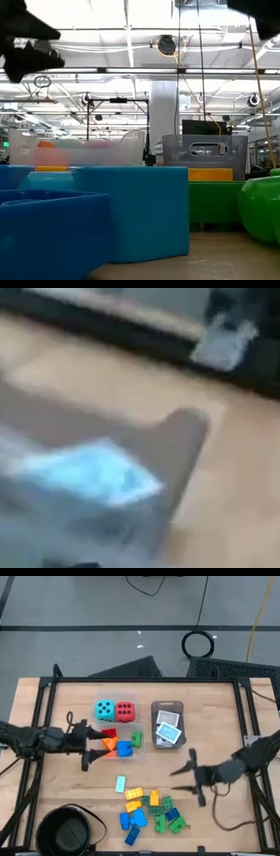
Input: What's the camera depth reading for pixel (x=1, y=425) in cm? Reply in plain English.
Output: I'd say 46.1 cm.
Input: Give the depth of pixel (x=18, y=304) relative to the camera. (Unit: cm) Reply in plain English.
Output: Around 71.4 cm.
Input: the depth at pixel (x=235, y=446) in cm? Reply in plain English.
Output: I'd estimate 55.2 cm.
Input: What is the Euclidean distance between pixel (x=122, y=314) and pixel (x=235, y=446) in cm? Reply in plain English.
Output: roughly 29.7 cm
